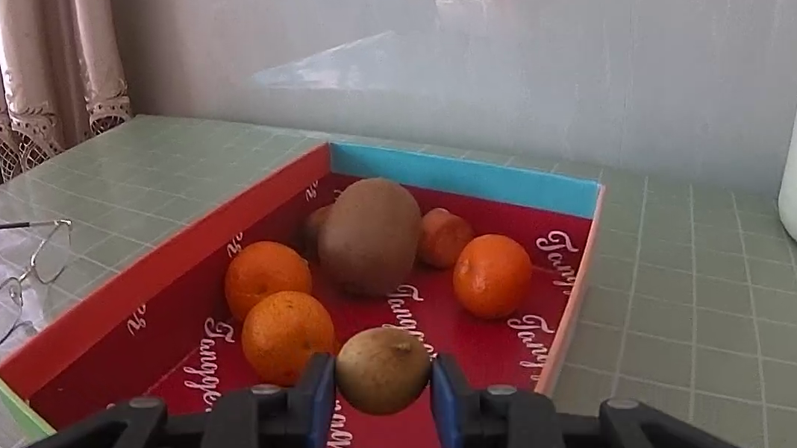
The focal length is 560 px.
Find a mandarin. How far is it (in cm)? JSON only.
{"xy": [266, 269], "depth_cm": 24.6}
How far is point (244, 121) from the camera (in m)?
0.625
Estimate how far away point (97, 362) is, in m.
0.199
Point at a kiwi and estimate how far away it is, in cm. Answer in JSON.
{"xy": [369, 235], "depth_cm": 26.6}
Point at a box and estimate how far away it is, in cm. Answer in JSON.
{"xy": [157, 329], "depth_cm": 23.0}
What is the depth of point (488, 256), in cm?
25.3
